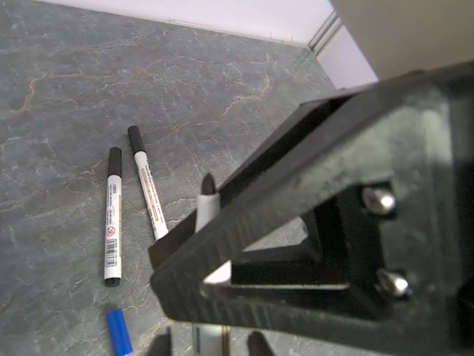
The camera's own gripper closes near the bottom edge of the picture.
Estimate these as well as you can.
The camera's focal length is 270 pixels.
Q1. how much do we translate the arm in the plane perpendicular to the gripper's axis to target the slim white marker pen near (137, 144)
Tell me briefly.
A1. Move the gripper 7 cm left and 0 cm up.

Q2. Tell me the gap between the fingertips and the black cap near (113, 167). Tell me briefly.
A2. The fingertips are 22 cm from the black cap near (113, 167).

Q3. how far ahead along the gripper direction is the slim white marker pen near (137, 144)
Tell me briefly.
A3. The slim white marker pen near (137, 144): 24 cm.

